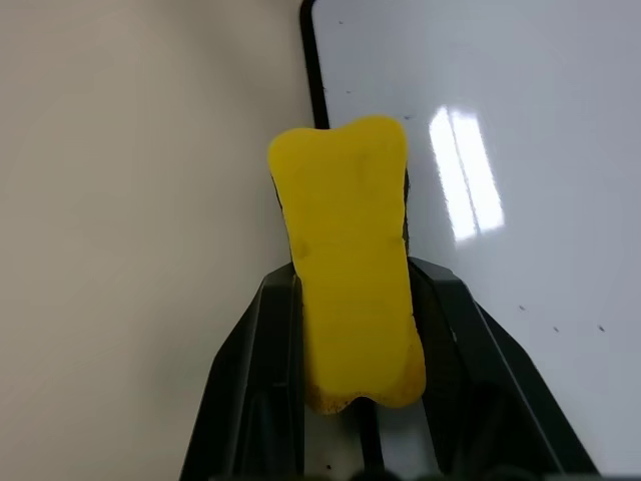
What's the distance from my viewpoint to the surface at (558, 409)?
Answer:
Estimated at 6.0 cm.
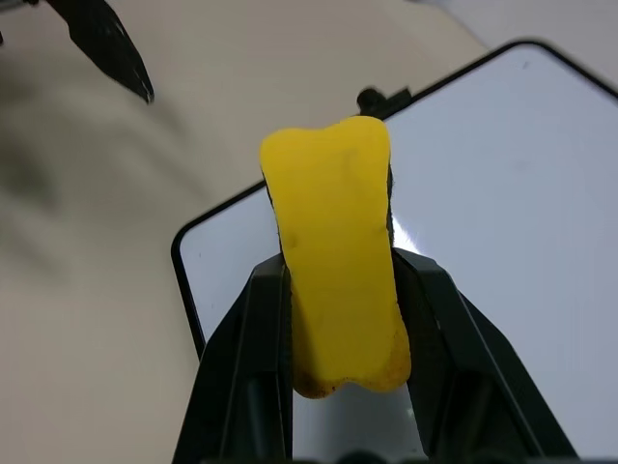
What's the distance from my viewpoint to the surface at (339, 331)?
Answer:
Estimated at 8.4 cm.
